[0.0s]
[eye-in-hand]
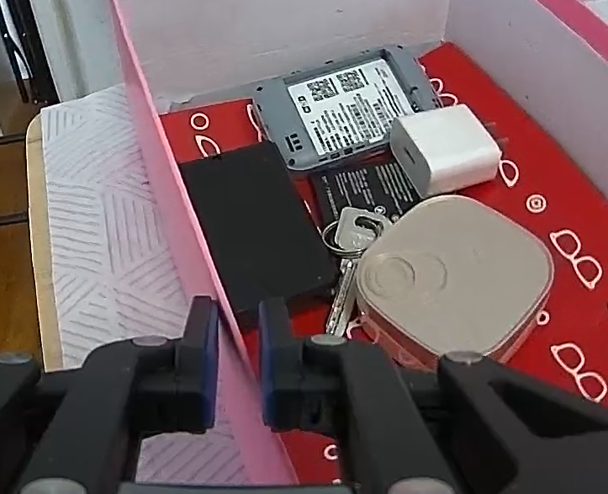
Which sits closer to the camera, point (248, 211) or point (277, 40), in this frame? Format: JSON {"value": "point (248, 211)"}
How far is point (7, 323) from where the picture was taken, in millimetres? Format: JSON {"value_mm": 1005}
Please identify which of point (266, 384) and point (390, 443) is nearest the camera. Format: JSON {"value": "point (390, 443)"}
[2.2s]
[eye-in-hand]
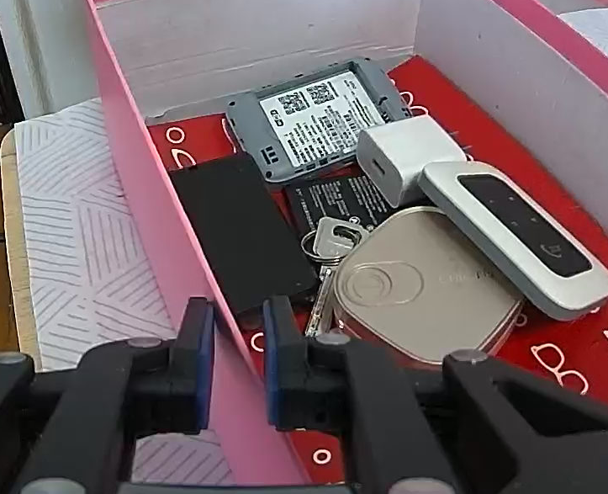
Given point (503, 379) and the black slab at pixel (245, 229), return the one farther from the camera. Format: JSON {"value": "black slab at pixel (245, 229)"}
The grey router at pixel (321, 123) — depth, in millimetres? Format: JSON {"value_mm": 342}
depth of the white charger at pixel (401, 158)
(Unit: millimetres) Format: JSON {"value_mm": 301}
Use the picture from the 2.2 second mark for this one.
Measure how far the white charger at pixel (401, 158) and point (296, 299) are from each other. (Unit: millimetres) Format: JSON {"value_mm": 87}
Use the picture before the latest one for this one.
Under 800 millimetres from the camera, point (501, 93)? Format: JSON {"value": true}
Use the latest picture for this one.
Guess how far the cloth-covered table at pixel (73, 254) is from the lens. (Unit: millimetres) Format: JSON {"value_mm": 297}
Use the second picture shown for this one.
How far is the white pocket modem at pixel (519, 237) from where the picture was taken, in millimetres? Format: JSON {"value_mm": 260}
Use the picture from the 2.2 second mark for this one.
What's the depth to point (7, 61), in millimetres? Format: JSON {"value_mm": 1005}
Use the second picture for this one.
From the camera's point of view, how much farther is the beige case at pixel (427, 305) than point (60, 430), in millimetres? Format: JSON {"value_mm": 183}
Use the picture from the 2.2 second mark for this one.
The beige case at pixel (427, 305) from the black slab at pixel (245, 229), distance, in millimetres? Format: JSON {"value_mm": 89}
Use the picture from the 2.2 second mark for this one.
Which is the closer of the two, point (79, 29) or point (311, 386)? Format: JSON {"value": "point (311, 386)"}
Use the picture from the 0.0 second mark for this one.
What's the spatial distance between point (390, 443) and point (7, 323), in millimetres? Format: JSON {"value_mm": 1073}
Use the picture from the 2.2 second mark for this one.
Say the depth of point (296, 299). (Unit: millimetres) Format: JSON {"value_mm": 271}
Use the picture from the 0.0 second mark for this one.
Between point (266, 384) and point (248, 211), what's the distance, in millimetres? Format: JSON {"value_mm": 180}
